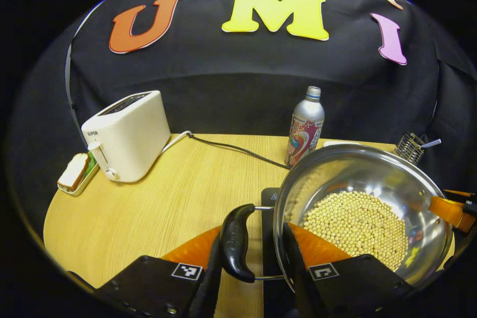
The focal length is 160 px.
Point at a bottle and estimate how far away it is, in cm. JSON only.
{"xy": [308, 119], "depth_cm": 27.1}
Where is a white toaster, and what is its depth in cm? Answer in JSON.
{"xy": [127, 129], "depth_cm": 22.8}
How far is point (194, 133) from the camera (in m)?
0.560
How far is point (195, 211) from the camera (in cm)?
23.8
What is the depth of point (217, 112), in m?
0.528
